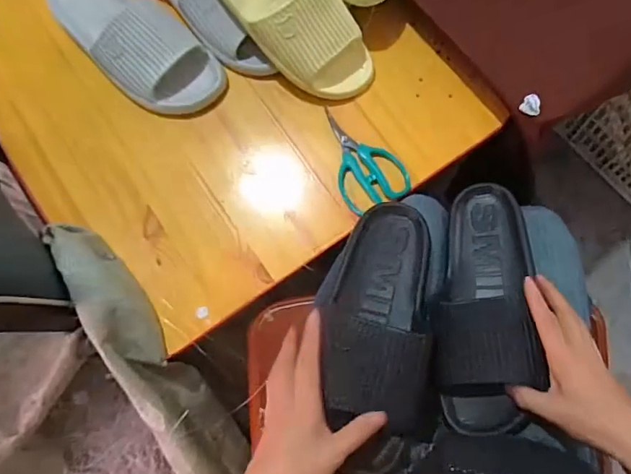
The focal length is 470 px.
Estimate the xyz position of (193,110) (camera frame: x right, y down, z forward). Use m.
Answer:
(-0.156, -0.165, 0.649)

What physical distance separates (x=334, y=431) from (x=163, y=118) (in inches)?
18.10

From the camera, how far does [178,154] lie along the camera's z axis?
638 millimetres

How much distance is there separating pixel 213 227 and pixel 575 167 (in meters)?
0.88

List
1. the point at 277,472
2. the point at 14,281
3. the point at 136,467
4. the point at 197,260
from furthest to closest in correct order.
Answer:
the point at 136,467
the point at 197,260
the point at 14,281
the point at 277,472

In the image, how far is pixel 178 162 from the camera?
0.64 meters

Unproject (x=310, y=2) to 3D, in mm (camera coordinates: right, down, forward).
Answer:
(-4, -277, 569)

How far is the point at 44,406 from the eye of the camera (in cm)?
63.5

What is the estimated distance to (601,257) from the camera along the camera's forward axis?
1.02 metres

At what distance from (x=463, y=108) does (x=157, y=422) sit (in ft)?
1.78

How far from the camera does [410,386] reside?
455 millimetres

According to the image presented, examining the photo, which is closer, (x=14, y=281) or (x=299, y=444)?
(x=299, y=444)

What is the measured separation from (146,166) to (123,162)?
3.0cm

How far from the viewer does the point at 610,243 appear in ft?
3.37

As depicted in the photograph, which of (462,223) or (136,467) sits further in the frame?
(136,467)

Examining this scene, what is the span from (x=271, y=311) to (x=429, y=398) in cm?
23.1

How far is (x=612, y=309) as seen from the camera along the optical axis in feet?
3.19

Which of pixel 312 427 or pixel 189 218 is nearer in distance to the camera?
pixel 312 427

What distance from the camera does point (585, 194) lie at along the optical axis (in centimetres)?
104.4

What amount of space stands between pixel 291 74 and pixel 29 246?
348 mm

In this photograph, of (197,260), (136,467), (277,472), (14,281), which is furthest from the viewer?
(136,467)

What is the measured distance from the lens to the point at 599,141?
3.301 ft

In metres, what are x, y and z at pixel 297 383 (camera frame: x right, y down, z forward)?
(-0.014, 0.125, 0.407)
